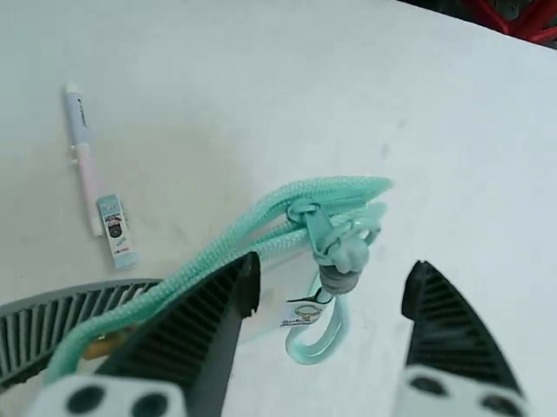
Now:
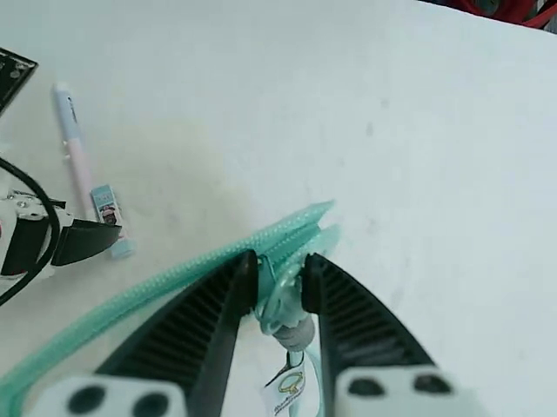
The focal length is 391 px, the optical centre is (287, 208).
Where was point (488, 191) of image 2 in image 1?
[503, 223]
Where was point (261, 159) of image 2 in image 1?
[272, 176]
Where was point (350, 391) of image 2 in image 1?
on the gripper
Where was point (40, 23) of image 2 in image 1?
[52, 19]
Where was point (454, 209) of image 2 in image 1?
[466, 240]
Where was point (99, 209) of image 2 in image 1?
[105, 219]
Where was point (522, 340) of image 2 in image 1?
[525, 377]
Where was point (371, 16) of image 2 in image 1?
[394, 31]
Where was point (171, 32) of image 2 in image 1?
[187, 37]
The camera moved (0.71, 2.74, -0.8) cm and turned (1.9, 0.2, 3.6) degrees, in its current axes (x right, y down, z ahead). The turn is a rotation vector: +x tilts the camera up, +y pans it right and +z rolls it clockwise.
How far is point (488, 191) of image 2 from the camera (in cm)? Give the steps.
Match in image 1: (503, 223)
Lens distortion: small
Without the rotation = (503, 223) rotated by (-1.9, -0.2, -3.6) degrees = (502, 222)
Shift in y = 222 − 191 = 31 px
Pixels from centre = 222 − 208 = 14 px
Depth = (focal length × move down − pixels from centre × move ahead) ÷ shift = (391 × 2.74 − 14 × (-0.8)) ÷ 31 = (1071.34 − (-11.2)) ÷ 31 = 1082.54 ÷ 31 = 34.9 cm
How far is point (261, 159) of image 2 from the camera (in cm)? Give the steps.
Match in image 1: (272, 176)
Lens distortion: small
Without the rotation = (272, 176) rotated by (-1.9, -0.2, -3.6) degrees = (269, 190)
Shift in y = 190 − 159 = 31 px
Pixels from centre = 190 − 208 = -18 px
Depth = (focal length × move down − pixels from centre × move ahead) ÷ shift = (391 × 2.74 − (-18) × (-0.8)) ÷ 31 = (1071.34 − 14.4) ÷ 31 = 1056.94 ÷ 31 = 34.1 cm
